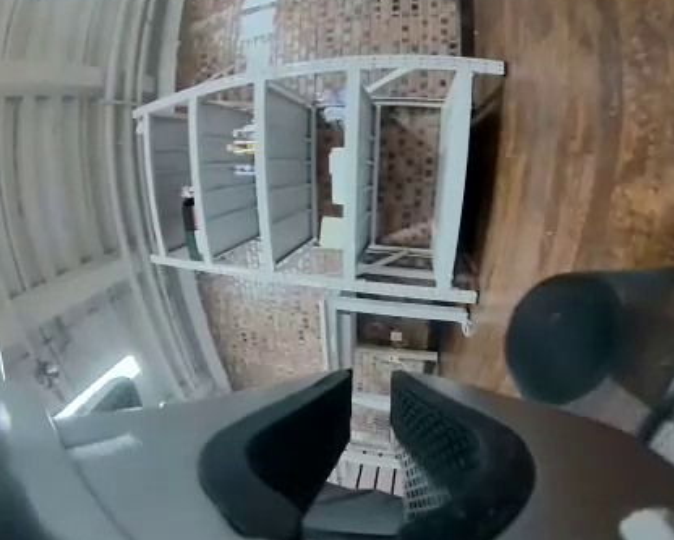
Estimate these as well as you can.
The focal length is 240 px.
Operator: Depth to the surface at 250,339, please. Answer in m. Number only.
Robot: 2.35
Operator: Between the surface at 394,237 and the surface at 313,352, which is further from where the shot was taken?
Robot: surface at 313,352
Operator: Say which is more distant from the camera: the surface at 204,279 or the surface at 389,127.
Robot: surface at 204,279
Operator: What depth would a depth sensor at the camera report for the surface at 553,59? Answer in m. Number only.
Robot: 0.31
